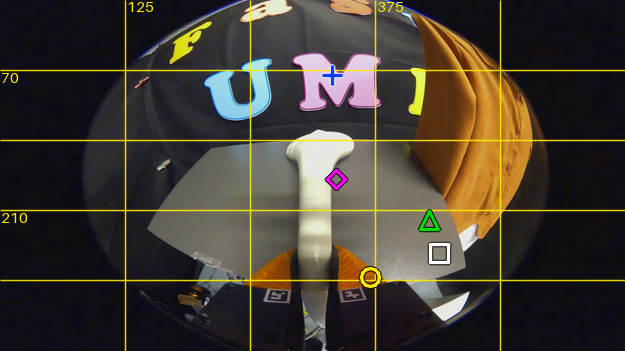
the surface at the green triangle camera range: 17.9 centimetres
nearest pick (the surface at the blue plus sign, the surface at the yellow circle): the surface at the yellow circle
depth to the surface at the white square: 13.9 centimetres
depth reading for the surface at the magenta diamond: 26.1 centimetres
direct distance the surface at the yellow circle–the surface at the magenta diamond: 19.4 centimetres
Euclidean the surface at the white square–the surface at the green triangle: 5.9 centimetres
